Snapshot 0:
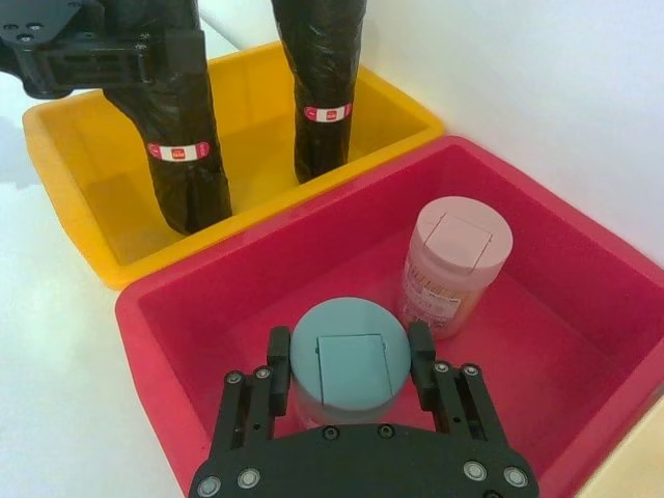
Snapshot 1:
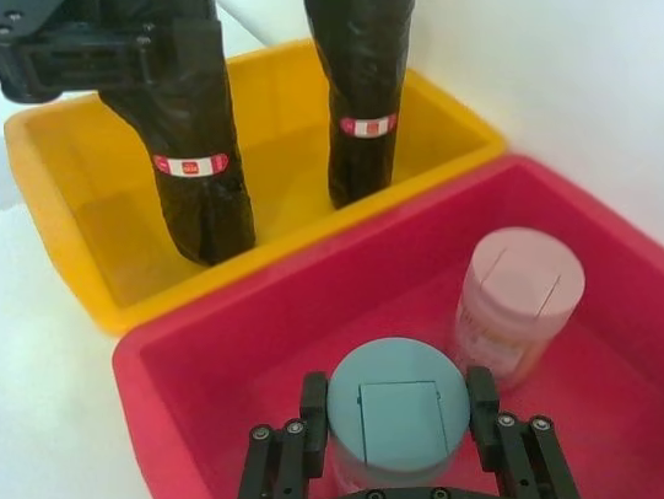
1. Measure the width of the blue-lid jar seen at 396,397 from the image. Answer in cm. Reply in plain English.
The blue-lid jar seen at 396,397: about 4.6cm.
